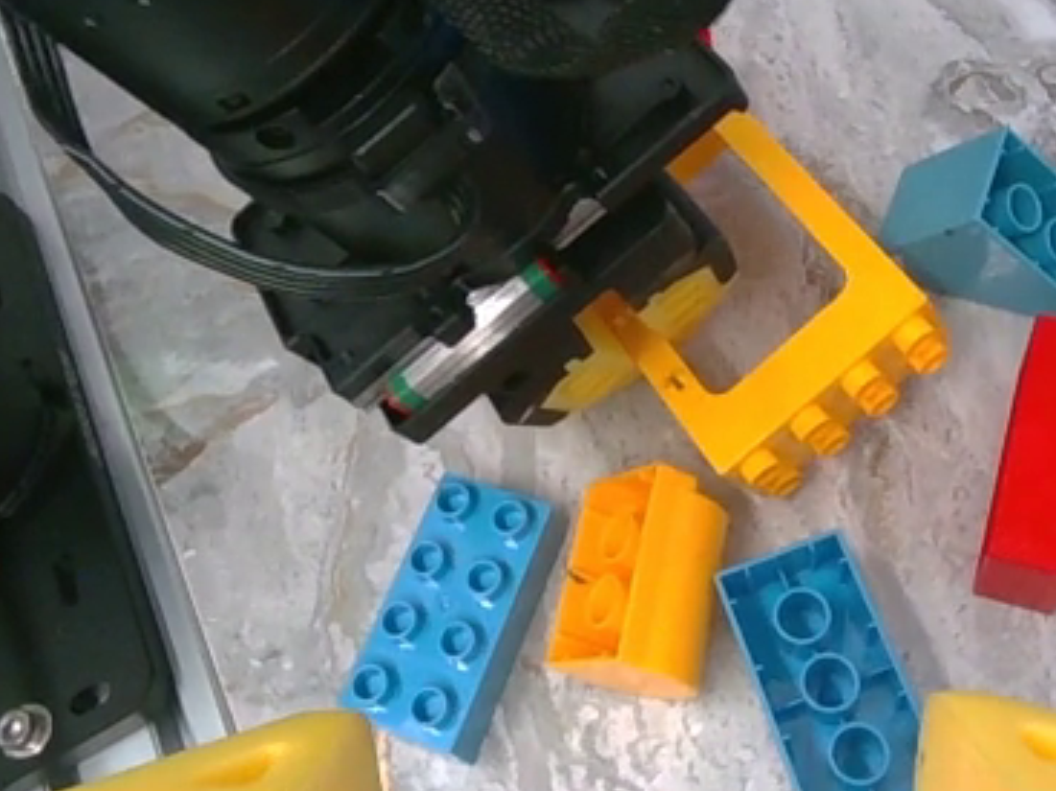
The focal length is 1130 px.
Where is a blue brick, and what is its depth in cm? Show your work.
Pixel: (453, 611)
Endpoints: (403, 740), (507, 490)
Apparent size = √((507 - 403)² + (740 - 490)²) = 271 px
Physical size ≈ 6.3 cm
Depth = focal length · physical size / apparent size = 1130 · 6.3 / 271 = 26.3 cm
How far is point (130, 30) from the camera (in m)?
0.15
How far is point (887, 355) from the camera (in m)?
0.27
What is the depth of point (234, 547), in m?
0.31
